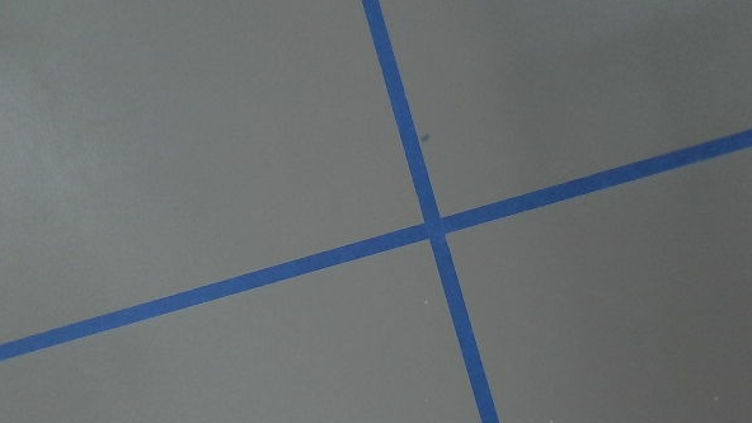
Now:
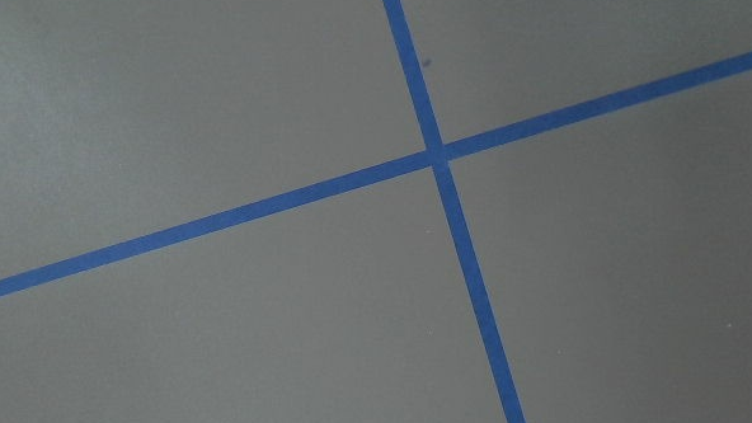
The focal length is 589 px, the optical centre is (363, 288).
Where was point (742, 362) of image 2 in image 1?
out of view
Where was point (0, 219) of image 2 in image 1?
[11, 282]
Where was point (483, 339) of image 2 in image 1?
[478, 408]
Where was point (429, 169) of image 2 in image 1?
[427, 241]
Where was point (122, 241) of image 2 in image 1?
[129, 306]
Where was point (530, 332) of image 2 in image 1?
[523, 401]
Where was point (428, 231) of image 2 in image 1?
[426, 302]
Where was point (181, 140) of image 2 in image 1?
[186, 209]
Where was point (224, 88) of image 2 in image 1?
[228, 158]
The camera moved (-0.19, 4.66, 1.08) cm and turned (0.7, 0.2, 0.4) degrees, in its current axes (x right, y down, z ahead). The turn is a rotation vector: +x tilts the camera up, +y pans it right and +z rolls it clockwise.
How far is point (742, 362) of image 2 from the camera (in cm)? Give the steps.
In image 1: out of view, so can't triangulate
Depth ≈ 33.4 cm
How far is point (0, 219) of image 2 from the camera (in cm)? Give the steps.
In image 1: (11, 282)
Lens distortion: small
Without the rotation = (11, 282) rotated by (-0.7, -0.2, -0.4) degrees = (8, 292)
Disparity in y = 292 - 219 = 73 px
Pixels from centre = 292 - 288 = 4 px
Depth = (focal length · move down - pixels from centre · move ahead) / disparity = (589 · 4.66 - 4 · 1.08) / 73 = (2744.74 - 4.32) / 73 = 2740.42 / 73 = 37.5 cm
